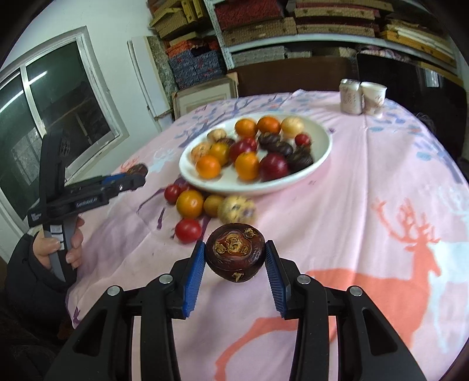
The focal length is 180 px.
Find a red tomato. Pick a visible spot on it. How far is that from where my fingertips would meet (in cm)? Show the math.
Where the fingertips would meet: pixel (237, 249), depth ≈ 12.9 cm
Red tomato: pixel (188, 230), depth ≈ 19.7 cm
Ahead = object depth − fingertip depth = 19.7 − 12.9 = 6.8 cm
Right of the fingertips ≈ -5.5 cm
Down from the fingertips ≈ -0.2 cm
Total distance = √(ahead² + right² + down²) = √(6.8² + (-5.5)² + (-0.2)²) = 8.7 cm
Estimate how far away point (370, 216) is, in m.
0.158
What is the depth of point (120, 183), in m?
0.194
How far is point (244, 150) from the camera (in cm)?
26.2
